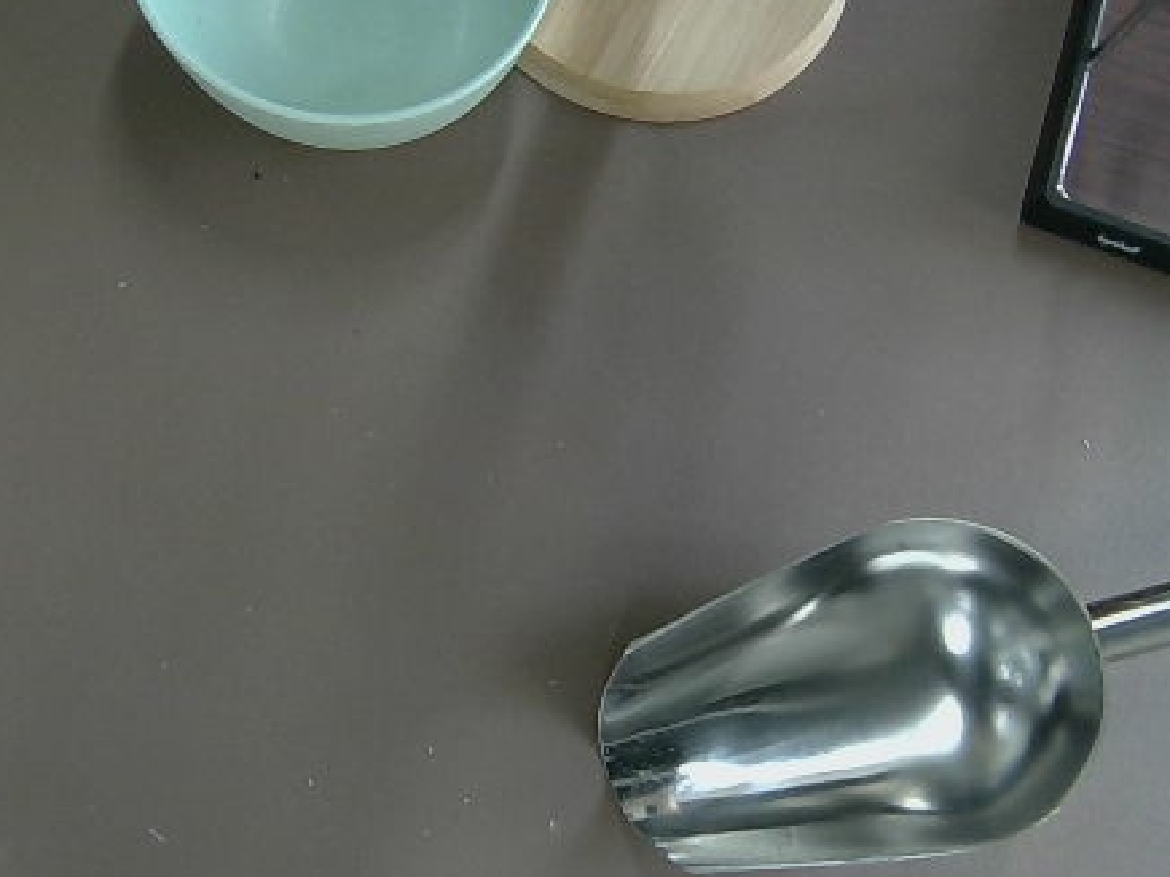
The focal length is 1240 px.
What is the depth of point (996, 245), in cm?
45.0
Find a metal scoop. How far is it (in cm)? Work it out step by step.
Location: (870, 693)
Edges: (983, 526), (1009, 836)
Size in pixels = sqrt((1009 - 983)^2 + (836 - 526)^2) = 311 px
Actual size ≈ 9.2 cm
Distance = focal length * actual size / size in pixels = 1240 * 9.2 / 311 = 36.7 cm
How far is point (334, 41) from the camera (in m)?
0.431
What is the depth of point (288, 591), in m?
0.394
